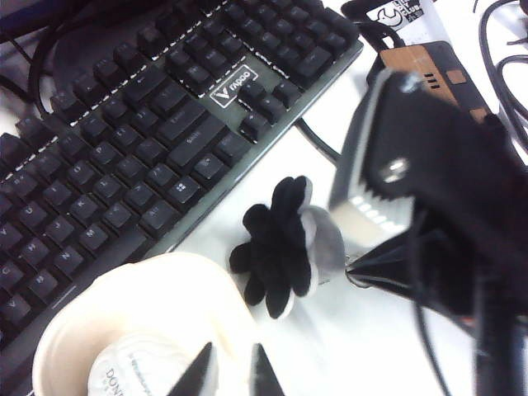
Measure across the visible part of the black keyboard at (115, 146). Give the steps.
Physical span ~ 13.2 cm
Opposite edges: (60, 91), (194, 226)
Span in pixels = sqrt((194 - 60)**2 + (226 - 91)**2) = 190 px
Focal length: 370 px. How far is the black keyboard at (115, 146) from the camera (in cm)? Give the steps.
Distance = focal length * physical span / span in pixels = 370 * 13.2 / 190 = 25.7 cm
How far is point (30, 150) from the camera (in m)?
0.25
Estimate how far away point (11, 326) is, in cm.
21.5
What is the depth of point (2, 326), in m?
0.21
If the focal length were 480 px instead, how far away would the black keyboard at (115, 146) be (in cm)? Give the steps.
Distance = focal length * physical span / span in pixels = 480 * 13.2 / 190 = 33.3 cm
